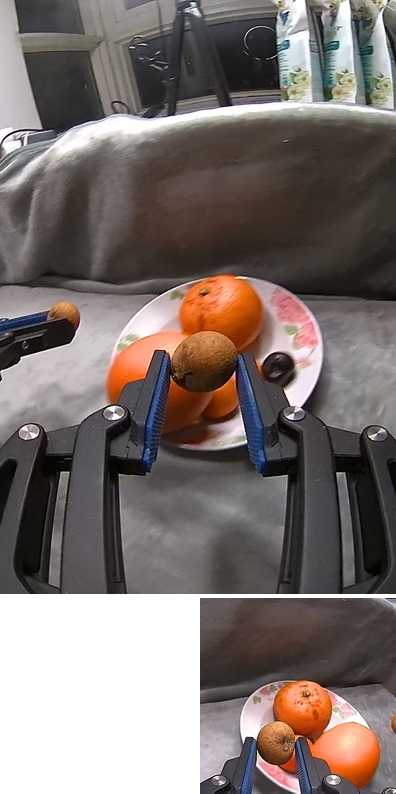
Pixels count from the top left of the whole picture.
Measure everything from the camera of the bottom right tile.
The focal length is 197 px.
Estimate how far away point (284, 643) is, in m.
0.256
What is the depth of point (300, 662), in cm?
29.9
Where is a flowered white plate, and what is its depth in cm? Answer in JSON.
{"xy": [252, 708], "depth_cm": 23.4}
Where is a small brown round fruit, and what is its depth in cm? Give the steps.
Position in the image: (276, 743)
Edges: (271, 764), (279, 721)
Size in pixels = √((279 - 271)² + (764 - 721)²) = 44 px
Actual size ≈ 2.7 cm
Distance from the camera = focal length · actual size / size in pixels = 197 · 2.7 / 44 = 12.1 cm
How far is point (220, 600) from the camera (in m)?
0.178
